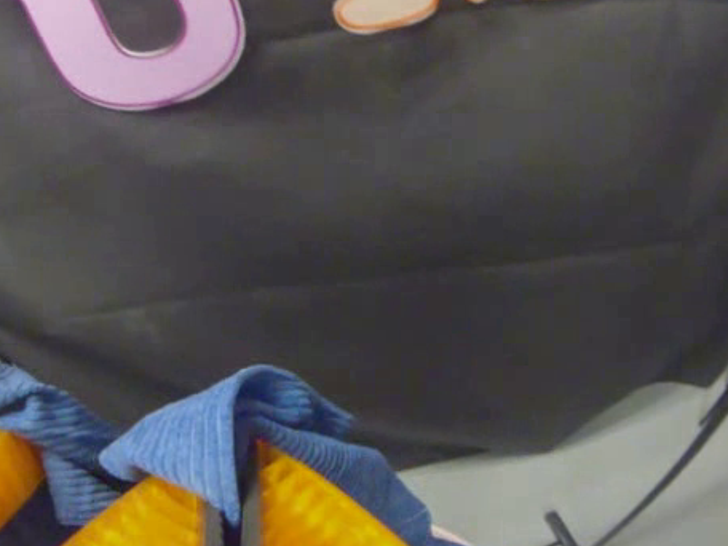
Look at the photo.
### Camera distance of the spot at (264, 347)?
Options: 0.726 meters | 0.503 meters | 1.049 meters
0.726 meters

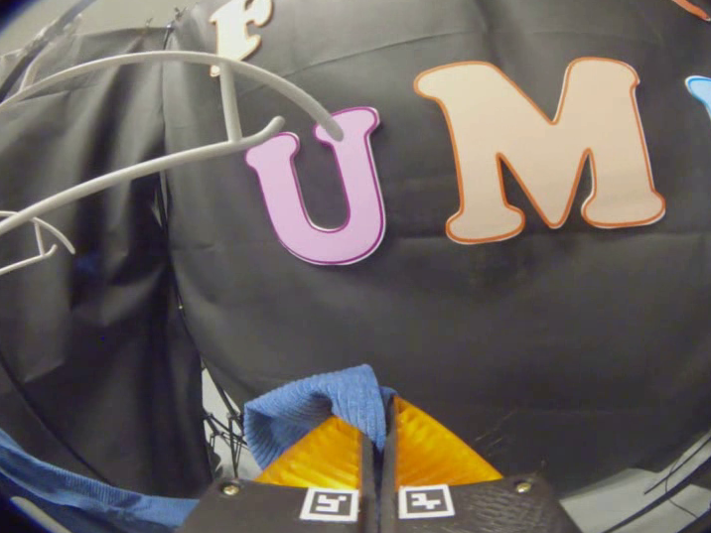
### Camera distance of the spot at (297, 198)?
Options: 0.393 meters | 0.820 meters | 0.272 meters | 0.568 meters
0.568 meters

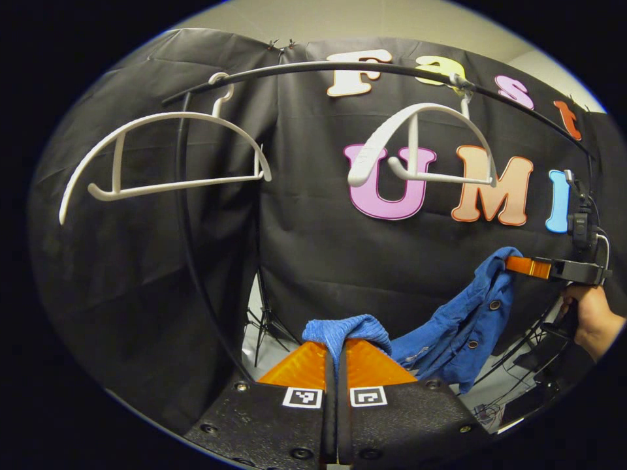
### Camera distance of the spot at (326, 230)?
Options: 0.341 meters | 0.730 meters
0.730 meters

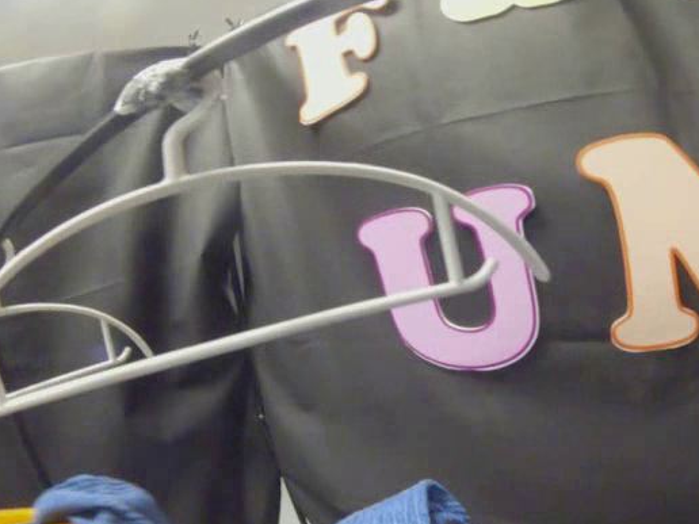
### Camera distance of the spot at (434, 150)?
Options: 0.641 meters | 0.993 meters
0.641 meters

